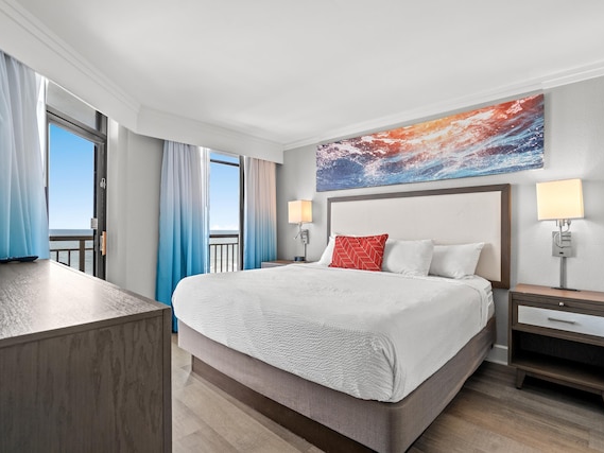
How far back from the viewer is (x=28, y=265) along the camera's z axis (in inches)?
63.8

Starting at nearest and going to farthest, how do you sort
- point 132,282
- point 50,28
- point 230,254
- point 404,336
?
point 404,336 → point 50,28 → point 132,282 → point 230,254

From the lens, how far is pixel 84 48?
230 cm

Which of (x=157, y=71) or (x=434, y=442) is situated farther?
(x=157, y=71)

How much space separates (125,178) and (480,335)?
148 inches

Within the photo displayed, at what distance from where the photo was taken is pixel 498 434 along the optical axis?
71.3 inches

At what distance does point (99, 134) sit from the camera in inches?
126

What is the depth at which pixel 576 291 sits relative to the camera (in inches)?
94.6

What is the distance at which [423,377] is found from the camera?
1537 mm

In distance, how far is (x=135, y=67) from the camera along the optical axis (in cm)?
259

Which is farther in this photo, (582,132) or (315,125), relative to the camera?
(315,125)

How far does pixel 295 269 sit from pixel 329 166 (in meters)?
1.74

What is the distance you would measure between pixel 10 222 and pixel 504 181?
3.88 m

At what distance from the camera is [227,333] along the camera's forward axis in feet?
6.67

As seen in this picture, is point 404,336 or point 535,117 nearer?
point 404,336

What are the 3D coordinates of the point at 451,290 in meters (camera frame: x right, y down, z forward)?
(1.06, 0.45, 2.19)

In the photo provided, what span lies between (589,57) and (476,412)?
278 cm

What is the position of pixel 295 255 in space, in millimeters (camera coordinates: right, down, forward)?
(-97, 445, 4805)

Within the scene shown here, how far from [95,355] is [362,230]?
349 cm

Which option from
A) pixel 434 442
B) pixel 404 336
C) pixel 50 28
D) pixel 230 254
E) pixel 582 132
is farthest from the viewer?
pixel 230 254

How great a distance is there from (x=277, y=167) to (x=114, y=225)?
101 inches

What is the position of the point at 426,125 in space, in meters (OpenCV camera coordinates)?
(1.37, -1.11, 3.40)

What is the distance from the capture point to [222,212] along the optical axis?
196 inches
